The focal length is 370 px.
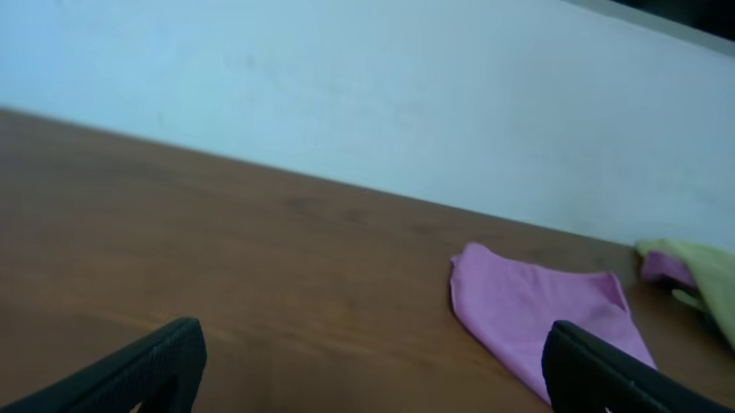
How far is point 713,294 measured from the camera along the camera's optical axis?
0.55m

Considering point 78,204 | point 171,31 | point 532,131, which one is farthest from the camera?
point 532,131

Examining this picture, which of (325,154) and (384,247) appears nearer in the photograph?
(384,247)

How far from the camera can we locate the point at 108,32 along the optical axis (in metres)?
0.53

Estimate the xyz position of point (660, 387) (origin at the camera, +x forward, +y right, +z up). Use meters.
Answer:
(0.062, 0.049, -0.030)

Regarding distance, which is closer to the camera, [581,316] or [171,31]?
[581,316]

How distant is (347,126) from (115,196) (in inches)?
13.50

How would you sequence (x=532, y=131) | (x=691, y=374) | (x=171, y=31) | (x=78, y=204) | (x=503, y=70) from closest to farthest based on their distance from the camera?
(x=78, y=204), (x=691, y=374), (x=171, y=31), (x=503, y=70), (x=532, y=131)

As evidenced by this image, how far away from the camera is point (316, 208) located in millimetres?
543

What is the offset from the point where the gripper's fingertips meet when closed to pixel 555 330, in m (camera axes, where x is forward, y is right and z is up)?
(-0.004, 0.046, 0.003)

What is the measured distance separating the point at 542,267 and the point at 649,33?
1.349ft

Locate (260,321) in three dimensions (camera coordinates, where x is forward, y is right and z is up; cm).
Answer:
(34.5, -10.2, -10.6)

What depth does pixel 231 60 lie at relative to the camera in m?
0.56

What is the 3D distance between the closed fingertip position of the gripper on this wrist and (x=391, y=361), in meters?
0.28

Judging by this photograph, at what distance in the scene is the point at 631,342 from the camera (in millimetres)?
408

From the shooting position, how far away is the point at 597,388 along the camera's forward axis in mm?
74

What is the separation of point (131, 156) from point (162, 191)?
10.1cm

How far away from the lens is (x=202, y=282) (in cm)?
36.4

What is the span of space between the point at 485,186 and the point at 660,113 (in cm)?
32.7

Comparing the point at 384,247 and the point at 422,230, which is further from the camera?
the point at 422,230

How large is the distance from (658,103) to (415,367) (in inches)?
24.99

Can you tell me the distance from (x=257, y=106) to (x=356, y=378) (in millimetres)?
444

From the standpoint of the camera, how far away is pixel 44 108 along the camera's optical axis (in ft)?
1.86

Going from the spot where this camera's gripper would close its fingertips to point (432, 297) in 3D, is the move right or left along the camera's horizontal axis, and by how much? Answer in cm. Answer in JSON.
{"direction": "right", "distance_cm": 7.4}

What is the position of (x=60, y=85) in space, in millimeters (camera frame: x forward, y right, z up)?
(555, -467, 183)

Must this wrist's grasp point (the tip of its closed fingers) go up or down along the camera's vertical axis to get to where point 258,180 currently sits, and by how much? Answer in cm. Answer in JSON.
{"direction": "up", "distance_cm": 7.4}

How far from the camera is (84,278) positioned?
0.33 metres
